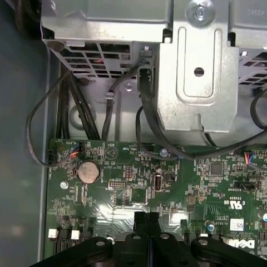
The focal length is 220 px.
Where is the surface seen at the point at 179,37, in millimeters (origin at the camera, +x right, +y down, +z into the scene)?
(28, -58, 133)

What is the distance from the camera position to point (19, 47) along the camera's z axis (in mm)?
155

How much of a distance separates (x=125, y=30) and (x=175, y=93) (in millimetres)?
50

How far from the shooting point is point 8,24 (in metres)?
0.14

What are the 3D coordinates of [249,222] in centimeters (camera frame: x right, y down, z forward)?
(11.3, 8.6, 21.0)

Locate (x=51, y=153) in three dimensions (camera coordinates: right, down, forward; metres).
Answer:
(-0.077, 0.019, 0.205)

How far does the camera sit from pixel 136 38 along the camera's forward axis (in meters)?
0.14

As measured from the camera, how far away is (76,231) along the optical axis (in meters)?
0.19

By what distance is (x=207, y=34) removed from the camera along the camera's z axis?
0.13m

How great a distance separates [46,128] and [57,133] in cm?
1.8

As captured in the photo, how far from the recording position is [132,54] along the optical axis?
15.6 cm

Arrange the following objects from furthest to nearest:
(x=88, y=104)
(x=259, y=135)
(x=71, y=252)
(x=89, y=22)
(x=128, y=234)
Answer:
(x=88, y=104) > (x=259, y=135) > (x=89, y=22) > (x=128, y=234) > (x=71, y=252)

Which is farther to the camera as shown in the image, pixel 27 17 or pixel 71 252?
pixel 27 17

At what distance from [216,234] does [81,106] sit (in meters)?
0.18

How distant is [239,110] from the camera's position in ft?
0.75

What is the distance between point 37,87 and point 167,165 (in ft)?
0.45

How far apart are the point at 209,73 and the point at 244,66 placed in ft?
0.18

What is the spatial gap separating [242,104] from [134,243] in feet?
0.61

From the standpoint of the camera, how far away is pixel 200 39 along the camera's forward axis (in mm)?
133

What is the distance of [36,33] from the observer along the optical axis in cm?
16.4

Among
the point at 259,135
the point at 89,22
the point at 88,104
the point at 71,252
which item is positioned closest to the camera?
the point at 71,252

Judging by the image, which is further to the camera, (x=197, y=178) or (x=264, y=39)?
(x=197, y=178)

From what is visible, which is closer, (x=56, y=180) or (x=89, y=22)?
(x=89, y=22)
